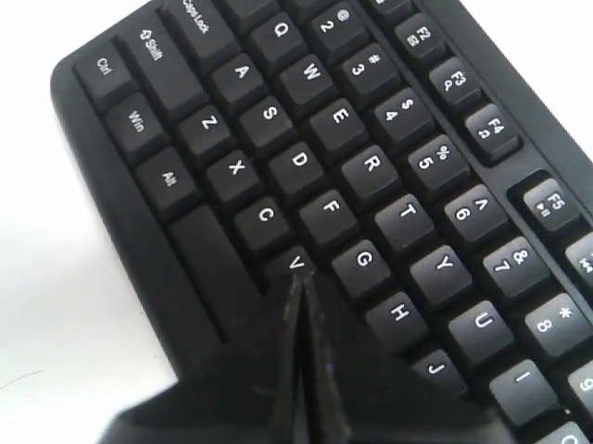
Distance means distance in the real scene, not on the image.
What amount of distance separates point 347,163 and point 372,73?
31 mm

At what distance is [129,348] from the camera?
0.163m

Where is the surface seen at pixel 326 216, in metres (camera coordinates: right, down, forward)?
(0.010, 0.004, 0.144)

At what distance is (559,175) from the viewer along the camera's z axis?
0.139m

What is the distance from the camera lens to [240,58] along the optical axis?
6.19 inches

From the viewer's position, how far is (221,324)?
0.145 m

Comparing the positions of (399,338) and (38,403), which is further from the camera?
(38,403)

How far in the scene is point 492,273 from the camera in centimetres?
13.4

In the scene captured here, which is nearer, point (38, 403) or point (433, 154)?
point (433, 154)

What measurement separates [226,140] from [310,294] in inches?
2.80

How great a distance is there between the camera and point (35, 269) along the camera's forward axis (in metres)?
0.171

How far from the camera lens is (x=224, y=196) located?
0.149m

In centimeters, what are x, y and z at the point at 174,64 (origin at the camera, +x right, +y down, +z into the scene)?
(-4.2, -4.9, 16.0)

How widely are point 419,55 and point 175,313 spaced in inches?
4.53

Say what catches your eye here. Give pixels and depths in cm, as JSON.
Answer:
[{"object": "keyboard", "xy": [371, 166], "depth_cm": 14.5}]

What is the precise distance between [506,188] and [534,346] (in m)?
0.047

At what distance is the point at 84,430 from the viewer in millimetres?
160

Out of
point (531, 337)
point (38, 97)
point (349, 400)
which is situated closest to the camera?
point (349, 400)
